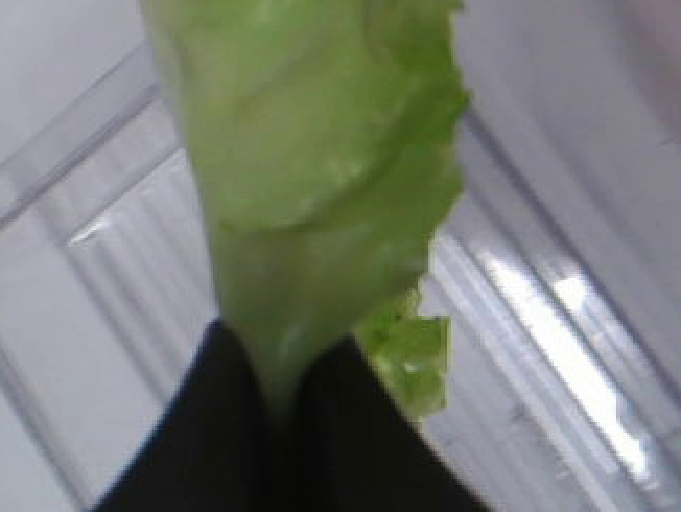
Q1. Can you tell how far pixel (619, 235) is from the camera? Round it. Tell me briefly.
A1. Somewhere near 27 cm.

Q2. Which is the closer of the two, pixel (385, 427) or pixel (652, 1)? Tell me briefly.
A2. Going with pixel (385, 427).

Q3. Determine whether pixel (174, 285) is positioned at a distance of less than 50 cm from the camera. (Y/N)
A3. Y

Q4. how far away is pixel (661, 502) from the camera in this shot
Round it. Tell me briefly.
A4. 28 cm.

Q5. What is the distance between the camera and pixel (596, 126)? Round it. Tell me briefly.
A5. Its depth is about 27 cm.

